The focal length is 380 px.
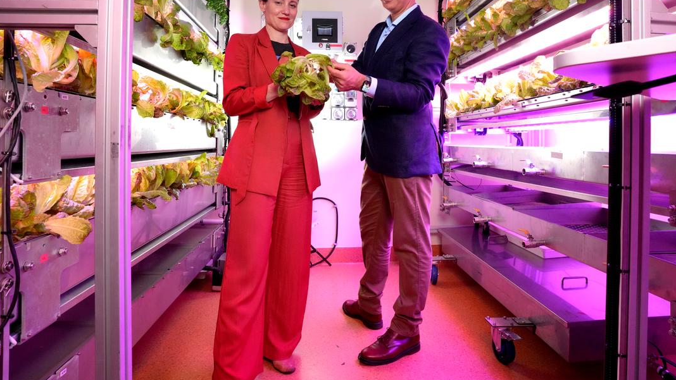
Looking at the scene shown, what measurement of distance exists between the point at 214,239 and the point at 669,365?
114 inches

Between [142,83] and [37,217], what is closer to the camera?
[37,217]

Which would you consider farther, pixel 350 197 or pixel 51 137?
pixel 350 197

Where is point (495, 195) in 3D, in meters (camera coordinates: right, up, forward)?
(1.24, -0.04, 2.93)

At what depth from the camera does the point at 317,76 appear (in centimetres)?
146

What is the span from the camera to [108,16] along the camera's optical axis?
1.06 m

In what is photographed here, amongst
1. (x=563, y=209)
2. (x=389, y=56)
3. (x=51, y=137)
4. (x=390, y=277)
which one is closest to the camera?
(x=51, y=137)

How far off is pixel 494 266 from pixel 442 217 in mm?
1343

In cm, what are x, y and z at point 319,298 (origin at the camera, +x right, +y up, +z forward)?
(-13, -78, 275)

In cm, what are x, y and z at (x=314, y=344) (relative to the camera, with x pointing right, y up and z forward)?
(-12, -84, 208)

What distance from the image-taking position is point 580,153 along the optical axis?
5.66 feet

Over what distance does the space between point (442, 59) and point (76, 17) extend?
1.44 metres

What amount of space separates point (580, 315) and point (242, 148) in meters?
1.67

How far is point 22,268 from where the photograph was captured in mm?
1037

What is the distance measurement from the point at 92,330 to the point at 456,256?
8.08 feet

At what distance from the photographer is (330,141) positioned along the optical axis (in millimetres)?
3555

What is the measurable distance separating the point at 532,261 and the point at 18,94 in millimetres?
2740

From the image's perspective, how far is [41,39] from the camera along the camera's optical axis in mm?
1183

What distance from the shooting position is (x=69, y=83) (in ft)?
4.28

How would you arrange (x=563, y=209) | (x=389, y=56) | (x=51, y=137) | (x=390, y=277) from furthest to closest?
(x=390, y=277)
(x=563, y=209)
(x=389, y=56)
(x=51, y=137)

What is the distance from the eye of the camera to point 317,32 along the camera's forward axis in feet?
10.7

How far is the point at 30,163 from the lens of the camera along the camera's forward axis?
1061 mm
